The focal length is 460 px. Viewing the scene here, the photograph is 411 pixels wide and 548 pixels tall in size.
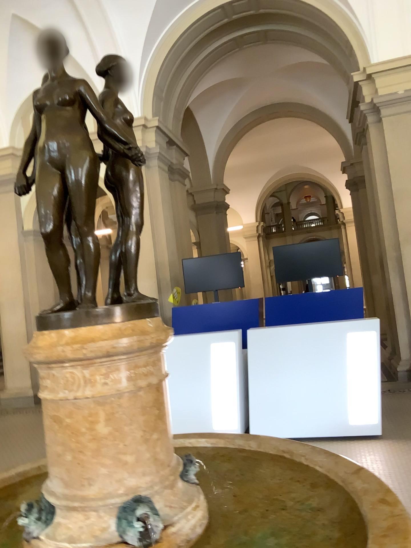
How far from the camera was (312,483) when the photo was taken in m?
1.92

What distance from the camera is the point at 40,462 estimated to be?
2.24 meters

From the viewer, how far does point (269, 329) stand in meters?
4.73

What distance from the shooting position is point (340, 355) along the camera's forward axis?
14.9 feet

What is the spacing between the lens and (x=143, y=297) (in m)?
1.69

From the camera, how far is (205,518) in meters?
1.61

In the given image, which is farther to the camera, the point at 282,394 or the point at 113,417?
the point at 282,394

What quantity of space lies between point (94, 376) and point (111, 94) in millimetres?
1030

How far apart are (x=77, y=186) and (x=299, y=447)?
1550 millimetres

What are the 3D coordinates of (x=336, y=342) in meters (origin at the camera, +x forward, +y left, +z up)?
(4.56, -1.29, -0.70)

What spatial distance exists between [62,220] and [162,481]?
0.95 meters

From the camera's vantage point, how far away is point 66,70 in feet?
5.14

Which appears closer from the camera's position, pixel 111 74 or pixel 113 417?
pixel 113 417

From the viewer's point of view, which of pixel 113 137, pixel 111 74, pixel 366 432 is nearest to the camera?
pixel 113 137

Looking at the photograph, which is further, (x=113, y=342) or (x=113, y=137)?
(x=113, y=137)

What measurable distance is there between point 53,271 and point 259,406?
3618 millimetres

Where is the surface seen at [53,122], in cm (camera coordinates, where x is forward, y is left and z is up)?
(154, 51, 50)

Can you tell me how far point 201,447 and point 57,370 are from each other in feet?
3.96

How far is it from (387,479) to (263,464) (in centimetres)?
187

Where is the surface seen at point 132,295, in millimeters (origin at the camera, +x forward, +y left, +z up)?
(1701, 274, -86)

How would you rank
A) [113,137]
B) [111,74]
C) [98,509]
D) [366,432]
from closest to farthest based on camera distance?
[98,509] → [113,137] → [111,74] → [366,432]

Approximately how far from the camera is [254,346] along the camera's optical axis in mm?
4754

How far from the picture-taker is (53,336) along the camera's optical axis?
148 centimetres
